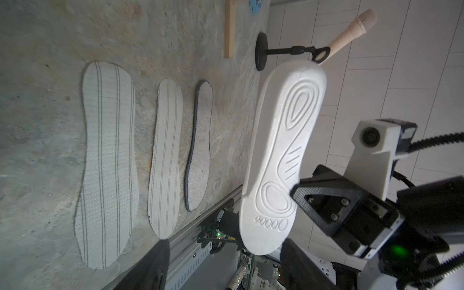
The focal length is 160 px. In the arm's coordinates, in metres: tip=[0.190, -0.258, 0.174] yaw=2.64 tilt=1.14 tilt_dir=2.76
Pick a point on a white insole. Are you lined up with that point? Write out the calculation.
White insole: pixel (280, 150)
Going straight down, the gripper lands at: (73, 181)
Gap right in the image ≈ 0.101 m
Gap up in the image ≈ 0.024 m
Image right, in the arm's axes = (cos(yaw), sin(yaw)) = (cos(2.64), sin(2.64)) = (-0.877, 0.481)
Image up, in the arm's axes = (-sin(yaw), cos(yaw)) = (-0.481, -0.877)
Move = gap right * image right + gap up * image up = 0.101 * (-0.877, 0.481) + 0.024 * (-0.481, -0.877) = (-0.100, 0.028) m
Goal = tip + move = (0.190, -0.258) + (-0.100, 0.028) = (0.090, -0.230) m
Distance to move = sqrt((-0.100)^2 + 0.028^2) = 0.104 m
Lined up (within 0.02 m)? 0.104 >= 0.02, so no
